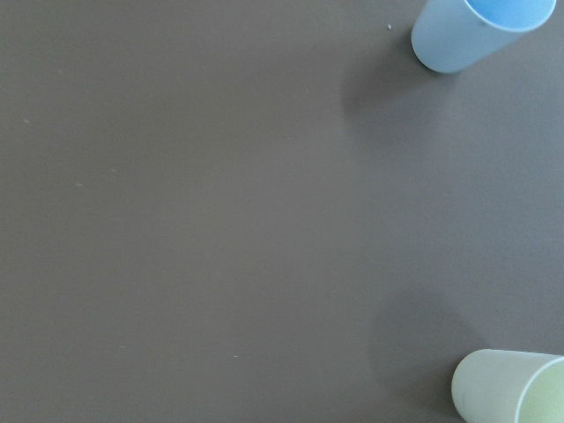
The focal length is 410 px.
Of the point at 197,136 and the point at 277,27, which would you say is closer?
the point at 197,136

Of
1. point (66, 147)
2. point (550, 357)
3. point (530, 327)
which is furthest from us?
point (530, 327)

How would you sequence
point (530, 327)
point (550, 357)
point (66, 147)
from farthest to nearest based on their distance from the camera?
point (530, 327) > point (66, 147) > point (550, 357)

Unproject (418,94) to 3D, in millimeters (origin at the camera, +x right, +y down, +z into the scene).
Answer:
(113, -99, 340)

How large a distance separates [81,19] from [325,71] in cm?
18.8

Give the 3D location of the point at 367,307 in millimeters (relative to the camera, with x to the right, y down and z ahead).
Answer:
(63, 71, 307)

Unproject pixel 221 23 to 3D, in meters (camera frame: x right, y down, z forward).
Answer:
(-0.048, -0.149, 0.321)

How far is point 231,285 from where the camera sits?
0.963 feet

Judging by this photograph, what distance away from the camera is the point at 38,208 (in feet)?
0.92

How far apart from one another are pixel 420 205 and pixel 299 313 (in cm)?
12.9

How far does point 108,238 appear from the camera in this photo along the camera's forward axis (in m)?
0.28

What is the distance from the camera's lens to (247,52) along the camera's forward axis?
32.1 cm

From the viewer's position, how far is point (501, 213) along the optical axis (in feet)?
1.11

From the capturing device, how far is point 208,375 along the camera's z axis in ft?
0.93

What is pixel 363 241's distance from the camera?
314 mm

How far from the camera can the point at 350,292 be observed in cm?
30.7

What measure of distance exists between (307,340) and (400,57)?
0.790 ft

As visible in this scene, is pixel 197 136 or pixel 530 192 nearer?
pixel 197 136

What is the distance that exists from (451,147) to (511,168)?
2.21 inches

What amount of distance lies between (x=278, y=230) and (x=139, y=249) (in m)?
0.10

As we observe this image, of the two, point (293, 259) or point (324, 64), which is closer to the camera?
point (293, 259)

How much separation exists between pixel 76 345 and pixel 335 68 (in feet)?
0.92

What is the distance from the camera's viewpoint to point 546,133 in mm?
355
